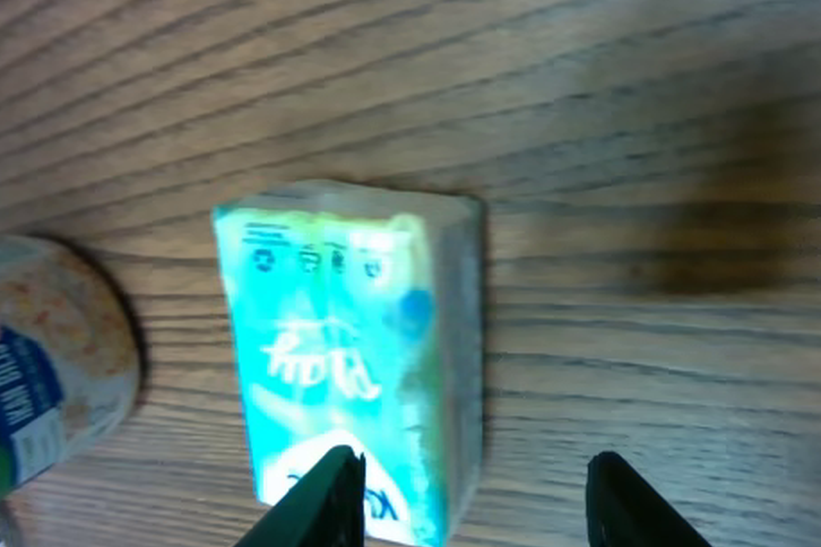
[request] What left/right and up/down correction puts the pale green packet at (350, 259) dead ahead of the jaws (millimetres)? No need to be exact.
[reply] 26 to the left, then 27 up
[request] how far forward must the claw go to be level with the pale green packet
(in millimetres) No need to be exact.
[reply] 27
